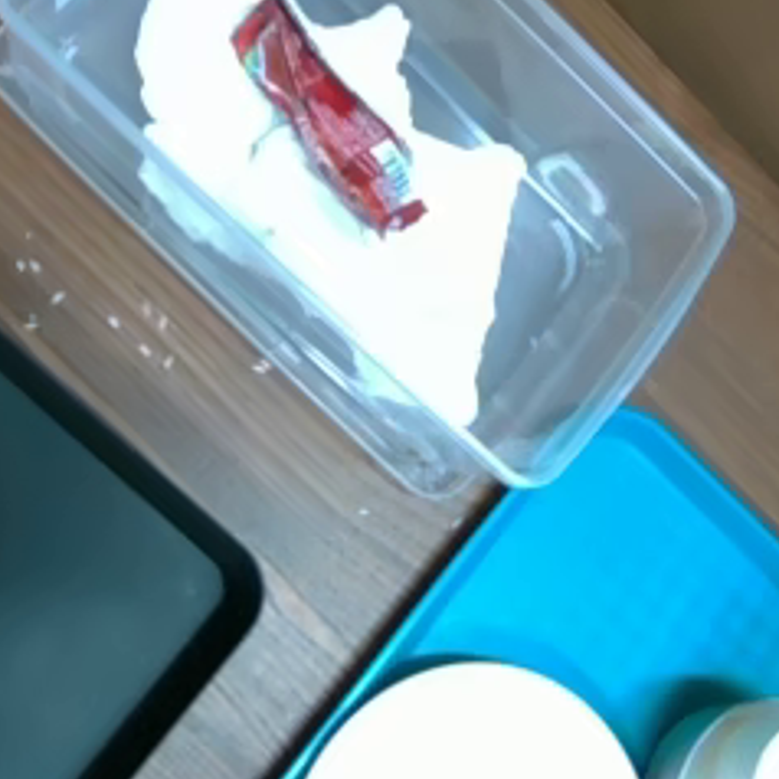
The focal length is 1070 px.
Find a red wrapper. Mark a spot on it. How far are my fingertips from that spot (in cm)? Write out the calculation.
Where the fingertips would meet: at (338, 666), depth ~ 9.5 cm
Red wrapper: at (355, 145), depth ~ 52.9 cm
Ahead = object depth - fingertip depth = 52.9 - 9.5 = 43.4 cm
Right of the fingertips ~ 0.4 cm
Down from the fingertips ~ -10.5 cm
Straight-line distance = sqrt(ahead**2 + right**2 + down**2) = sqrt(43.4**2 + 0.4**2 + (-10.5)**2) = 44.7 cm
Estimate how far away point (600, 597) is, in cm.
55.9
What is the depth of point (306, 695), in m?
0.50
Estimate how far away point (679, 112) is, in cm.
64.4
